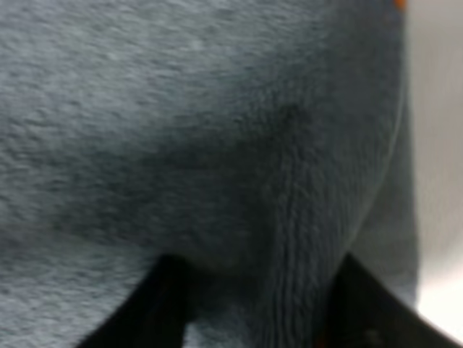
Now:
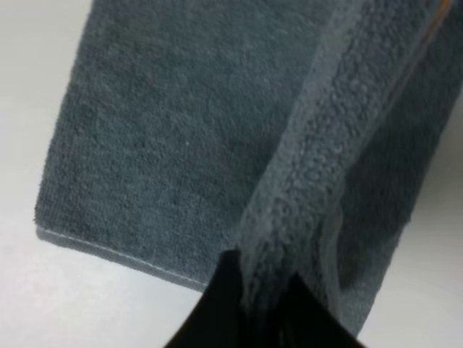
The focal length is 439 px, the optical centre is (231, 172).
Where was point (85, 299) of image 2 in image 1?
out of view
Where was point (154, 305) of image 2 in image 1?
out of view
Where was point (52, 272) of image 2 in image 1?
out of view
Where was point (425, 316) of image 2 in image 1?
out of view
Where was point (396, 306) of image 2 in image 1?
out of view
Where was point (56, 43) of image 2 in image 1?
out of view
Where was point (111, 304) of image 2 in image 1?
out of view
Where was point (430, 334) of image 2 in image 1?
out of view
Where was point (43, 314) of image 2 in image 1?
out of view
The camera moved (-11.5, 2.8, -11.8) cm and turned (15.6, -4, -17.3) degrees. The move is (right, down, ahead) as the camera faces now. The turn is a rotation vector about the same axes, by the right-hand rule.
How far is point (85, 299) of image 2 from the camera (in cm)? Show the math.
Same point in image 1: out of view, so can't triangulate
Depth ≈ 24.1 cm
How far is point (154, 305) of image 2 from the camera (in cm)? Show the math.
Same point in image 1: out of view, so can't triangulate
Depth ≈ 24.0 cm
